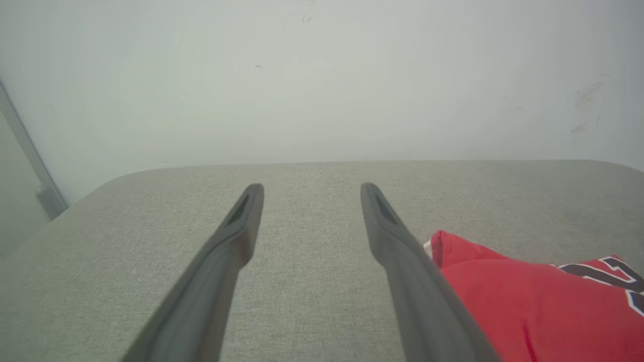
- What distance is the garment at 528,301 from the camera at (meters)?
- 0.174 meters.
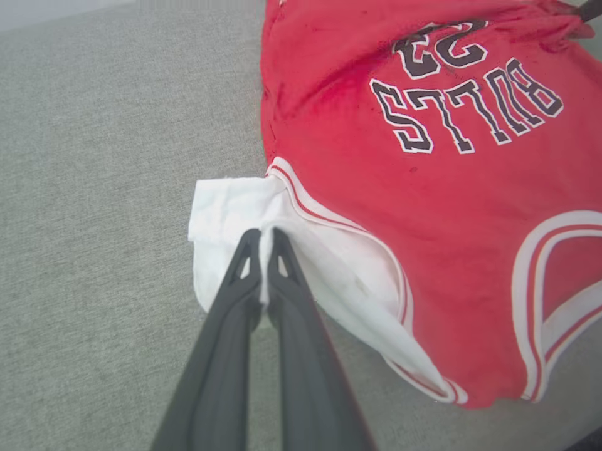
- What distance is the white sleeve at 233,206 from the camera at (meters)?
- 0.168 meters.
